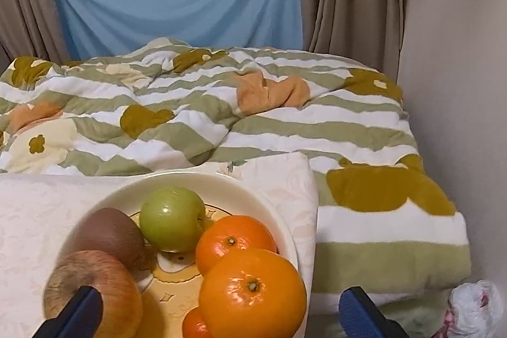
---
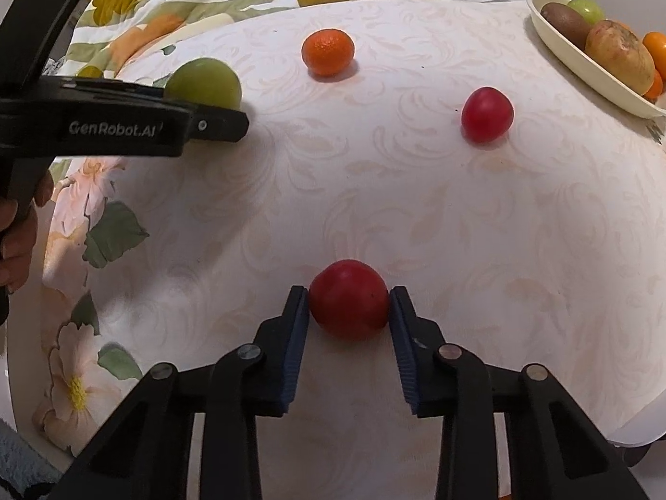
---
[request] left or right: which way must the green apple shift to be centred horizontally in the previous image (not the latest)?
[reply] Right.
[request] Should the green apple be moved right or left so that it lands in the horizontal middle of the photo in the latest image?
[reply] Right.
